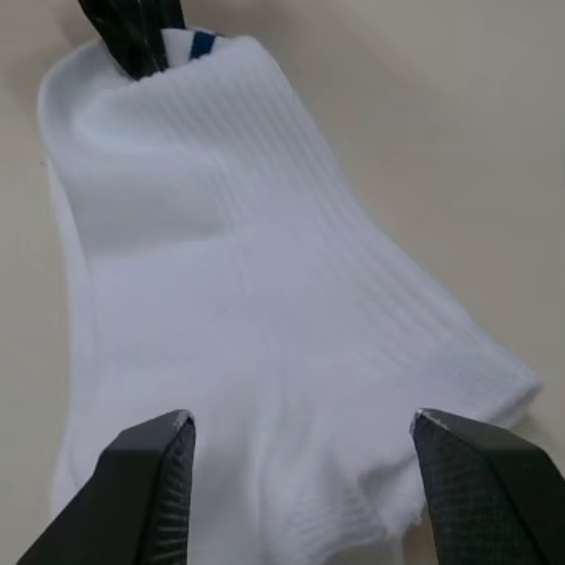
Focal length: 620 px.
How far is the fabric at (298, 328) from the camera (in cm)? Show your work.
Physical size ≈ 10.7 cm
Edge pixels: (72, 336), (474, 322)
Size in the image = √((474 - 72)² + (336 - 322)²) = 402 px
Distance = focal length · physical size / size in the image = 620 · 10.7 / 402 = 16.5 cm
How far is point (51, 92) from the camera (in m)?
0.219
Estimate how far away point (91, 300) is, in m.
0.179
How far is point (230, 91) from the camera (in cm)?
20.1
